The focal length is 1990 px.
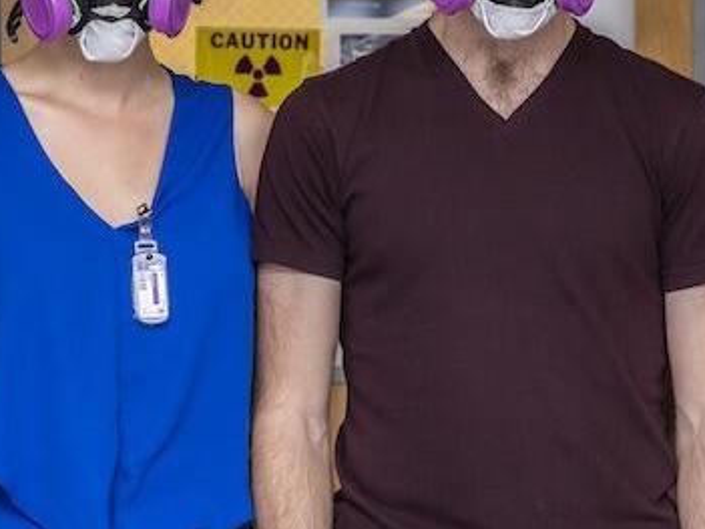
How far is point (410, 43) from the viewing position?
1926 mm

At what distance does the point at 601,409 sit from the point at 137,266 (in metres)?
0.44

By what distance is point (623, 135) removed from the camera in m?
1.85

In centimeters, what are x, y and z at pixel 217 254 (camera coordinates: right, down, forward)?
(-13, -1, 188)

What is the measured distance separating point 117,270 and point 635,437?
499 millimetres

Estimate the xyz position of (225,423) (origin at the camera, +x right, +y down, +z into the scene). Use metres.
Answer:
(-0.12, 0.15, 1.86)

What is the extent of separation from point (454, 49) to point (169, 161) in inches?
11.6

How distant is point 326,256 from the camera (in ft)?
6.05

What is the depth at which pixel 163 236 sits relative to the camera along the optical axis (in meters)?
1.86

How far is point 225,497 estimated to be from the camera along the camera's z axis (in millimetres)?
1836

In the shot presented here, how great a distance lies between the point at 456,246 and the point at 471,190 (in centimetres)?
5

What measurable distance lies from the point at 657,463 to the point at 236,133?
52 cm

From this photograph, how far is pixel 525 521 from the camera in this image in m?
1.79

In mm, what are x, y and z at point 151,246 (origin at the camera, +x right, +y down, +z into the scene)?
(-186, -17, 1845)

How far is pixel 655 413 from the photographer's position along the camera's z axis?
6.05 ft

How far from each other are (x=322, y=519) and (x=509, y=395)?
0.21 metres

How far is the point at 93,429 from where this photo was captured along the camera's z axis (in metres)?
1.80

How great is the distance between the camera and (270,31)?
3733 mm
